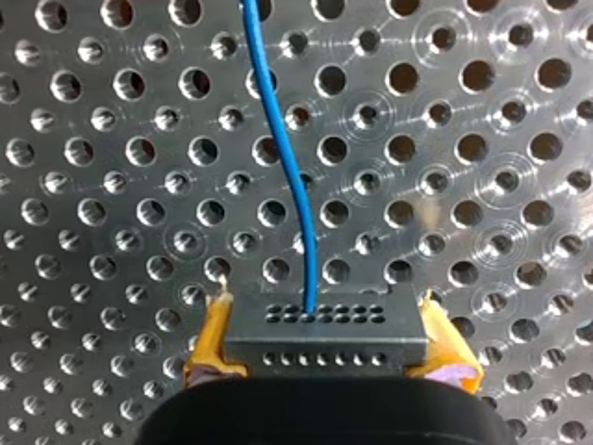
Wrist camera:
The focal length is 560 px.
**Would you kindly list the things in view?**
A blue cable, a grey block with holes, two yellow-covered gripper fingers, a black rounded part at the bottom edge and a perforated metal surface.

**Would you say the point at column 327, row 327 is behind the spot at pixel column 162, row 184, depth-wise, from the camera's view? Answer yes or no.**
No.

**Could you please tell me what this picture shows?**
A gripper with yellow-wrapped fingers is holding a grey metallic block with rows of holes, and a blue cable runs up from it across a metal surface full of round holes.

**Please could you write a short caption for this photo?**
A blue cable and a grey block with holes, held between yellow-wrapped fingers over a perforated metal surface.

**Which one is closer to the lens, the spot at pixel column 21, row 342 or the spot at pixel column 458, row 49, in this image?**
The spot at pixel column 458, row 49.

